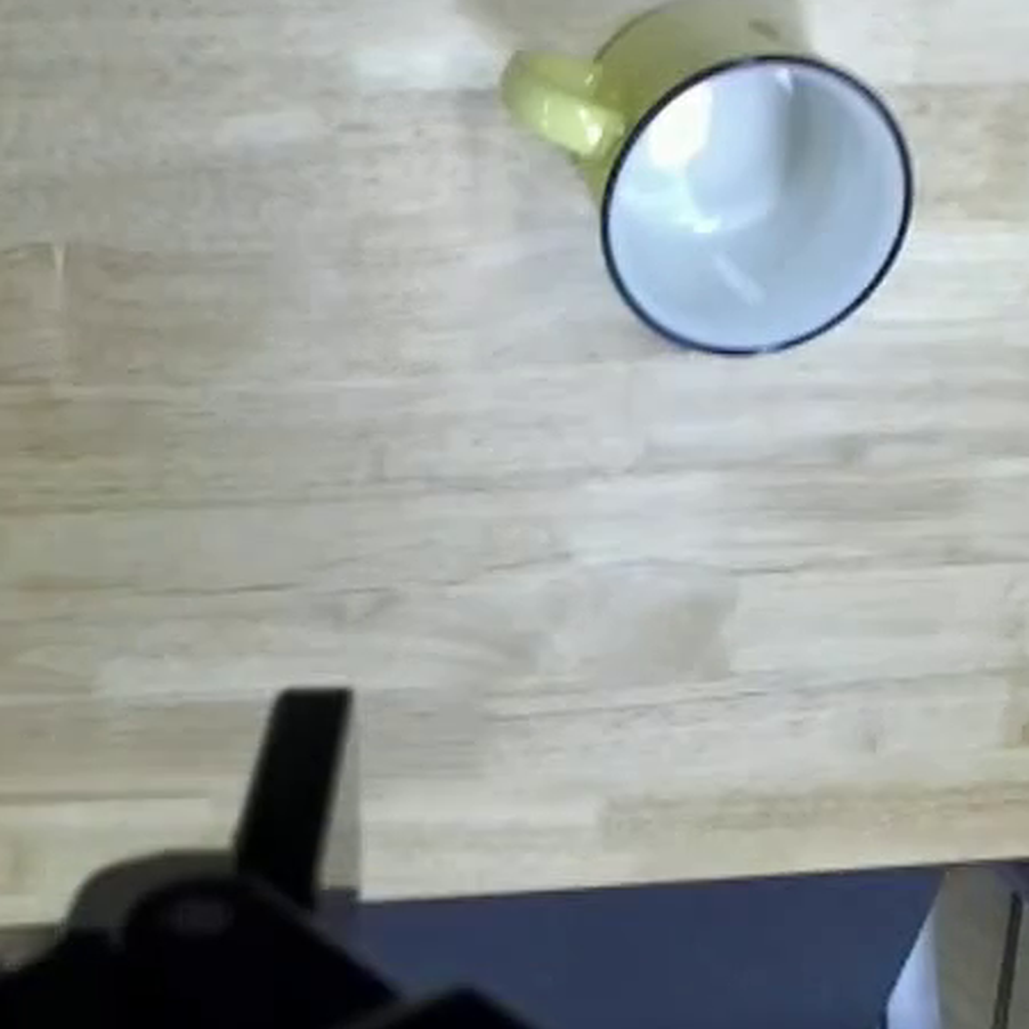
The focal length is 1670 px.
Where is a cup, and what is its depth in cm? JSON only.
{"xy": [754, 208], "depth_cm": 58.6}
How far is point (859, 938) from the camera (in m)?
1.25
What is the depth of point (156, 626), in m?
0.67
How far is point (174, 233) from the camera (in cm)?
57.6
